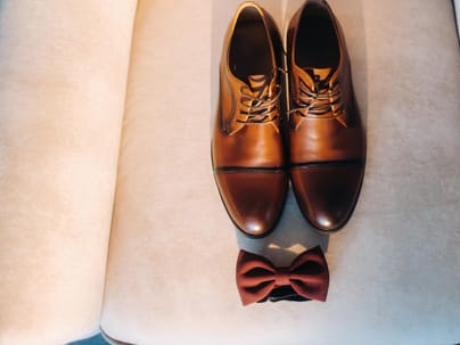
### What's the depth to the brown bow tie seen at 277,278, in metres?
Roughly 0.789 m.

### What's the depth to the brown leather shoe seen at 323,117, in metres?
Roughly 0.830 m.

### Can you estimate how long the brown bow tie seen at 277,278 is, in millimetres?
I'd guess 110 mm.

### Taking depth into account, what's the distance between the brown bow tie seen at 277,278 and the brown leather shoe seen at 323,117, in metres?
Looks like 0.209 m.

